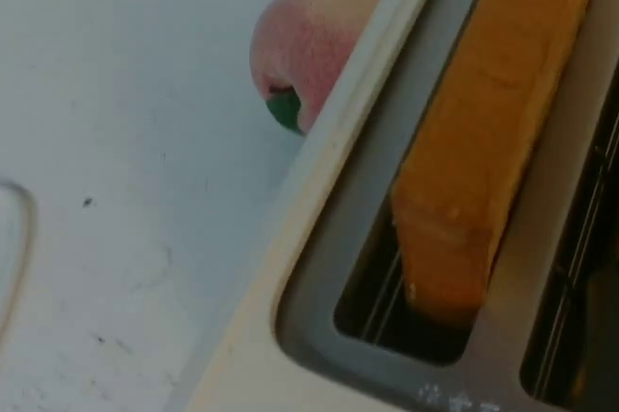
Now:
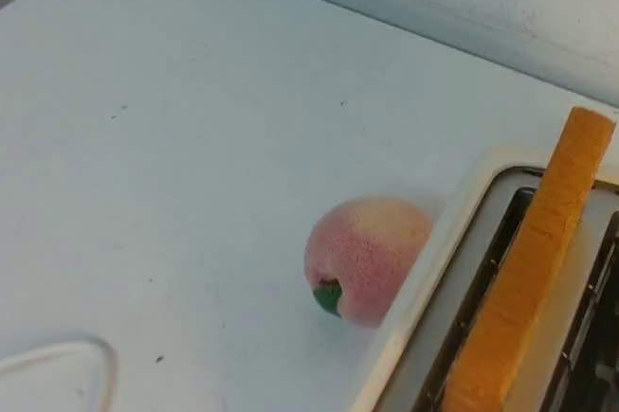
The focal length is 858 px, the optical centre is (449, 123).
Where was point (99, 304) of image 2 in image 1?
[10, 142]
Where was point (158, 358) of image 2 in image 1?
[86, 201]
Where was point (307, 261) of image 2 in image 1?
[253, 64]
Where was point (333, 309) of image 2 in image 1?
[292, 124]
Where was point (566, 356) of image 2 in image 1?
[599, 151]
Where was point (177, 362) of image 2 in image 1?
[109, 204]
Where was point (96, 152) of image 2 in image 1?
out of view
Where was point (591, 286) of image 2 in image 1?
out of view
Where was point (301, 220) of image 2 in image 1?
[251, 25]
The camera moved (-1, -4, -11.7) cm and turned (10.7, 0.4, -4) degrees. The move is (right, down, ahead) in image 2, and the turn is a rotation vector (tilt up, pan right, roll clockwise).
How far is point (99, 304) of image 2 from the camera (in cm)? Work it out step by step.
Same point in image 1: (10, 142)
Lens distortion: small
Without the rotation = (10, 142) rotated by (-10.7, -0.4, 4) degrees = (-12, 273)
Shift in x = -12 - 99 = -111 px
Pixels from centre = -12 - 449 = -461 px
Depth = (focal length * move right - pixels from centre * move ahead) / shift = (858 * (-1) - (-461) * (-11.7)) / (-111) = (-858 - 5393.7) / (-111) = -6251.7 / (-111) = 56.3 cm
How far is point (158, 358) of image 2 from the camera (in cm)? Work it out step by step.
Same point in image 1: (86, 201)
Lens distortion: small
Without the rotation = (86, 201) rotated by (-10.7, -0.4, 4) degrees = (56, 341)
Shift in x = 56 - 158 = -102 px
Pixels from centre = 56 - 449 = -393 px
Depth = (focal length * move right - pixels from centre * move ahead) / shift = (858 * (-1) - (-393) * (-11.7)) / (-102) = (-858 - 4598.1) / (-102) = -5456.1 / (-102) = 53.5 cm
